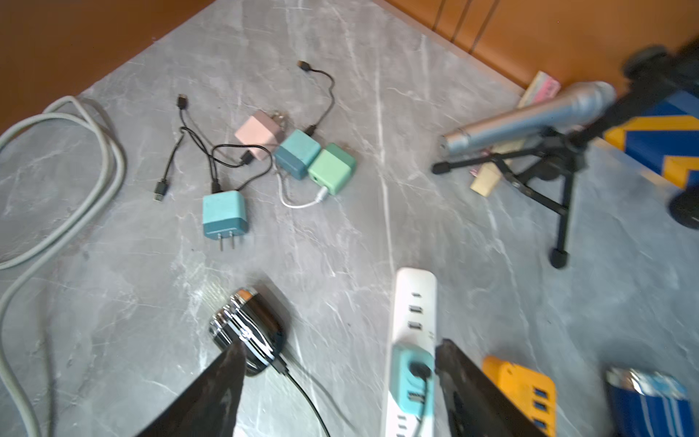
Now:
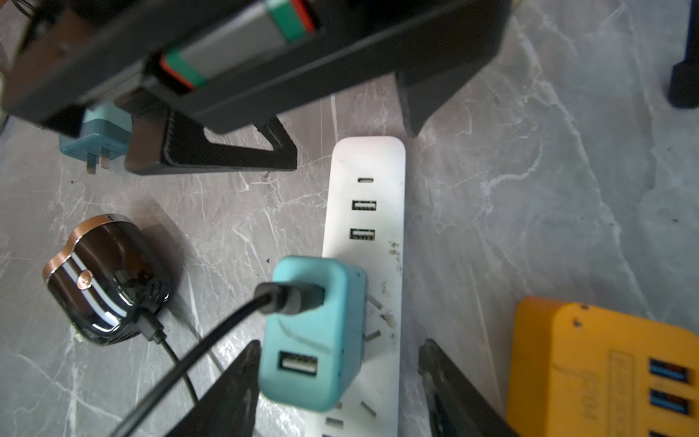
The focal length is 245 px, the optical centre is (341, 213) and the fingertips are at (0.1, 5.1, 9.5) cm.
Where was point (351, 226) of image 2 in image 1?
[409, 320]
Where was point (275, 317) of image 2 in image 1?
[404, 376]
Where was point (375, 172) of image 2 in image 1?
[421, 291]
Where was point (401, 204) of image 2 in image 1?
[434, 310]
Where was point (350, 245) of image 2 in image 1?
[409, 331]
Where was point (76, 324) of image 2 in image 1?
[236, 362]
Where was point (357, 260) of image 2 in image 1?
[413, 340]
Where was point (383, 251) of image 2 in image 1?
[425, 336]
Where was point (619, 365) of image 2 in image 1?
[523, 390]
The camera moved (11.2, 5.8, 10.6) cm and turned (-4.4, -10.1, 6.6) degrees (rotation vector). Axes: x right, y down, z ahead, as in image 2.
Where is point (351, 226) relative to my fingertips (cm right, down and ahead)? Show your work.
Match in image 1: (409, 320)
Lens distortion: small
Without the rotation = (409, 320) rotated by (4.4, 10.1, -6.6) degrees = (467, 294)
Disparity in x = 467 − 351 = 116 px
Pixels from centre = 467 − 341 = 126 px
Depth = (focal length × move right − pixels from centre × move ahead) ÷ disparity = (245 × 11.2 − 126 × 10.6) ÷ 116 = (2744 − 1335.6) ÷ 116 = 1408.4 ÷ 116 = 12.1 cm
Right of the camera = (x − centre x) × depth ÷ focal length = (351 − 341) × 12.1 ÷ 245 = 0.5 cm
Down from the camera = (y − centre y) × depth ÷ focal length = (226 − 213) × 12.1 ÷ 245 = 0.6 cm
Offset = (right, down, depth) − fingertips = (0.5, 0.6, 12.1) − (0.1, 5.1, 9.5) = (0.4, -4.5, 2.6) cm
If I closed now, would that point be between the fingertips? no
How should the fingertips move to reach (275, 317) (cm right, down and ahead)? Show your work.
Match in image 1: (404, 376)
Lens distortion: small
Without the rotation = (404, 376) rotated by (4.4, 10.1, -6.6) degrees = (467, 349)
Disparity in x = 467 − 275 = 192 px
Pixels from centre = 467 − 341 = 126 px
Depth = (focal length × move right − pixels from centre × move ahead) ÷ disparity = (245 × 11.2 − 126 × 10.6) ÷ 192 = (2744 − 1335.6) ÷ 192 = 1408.4 ÷ 192 = 7.3 cm
Right of the camera ≈ -2.0 cm
Down from the camera ≈ 2.9 cm
Offset = (right, down, depth) − fingertips = (-2.0, 2.9, 7.3) − (0.1, 5.1, 9.5) = (-2.1, -2.2, -2.2) cm
If I closed now, would that point be between the fingertips? no
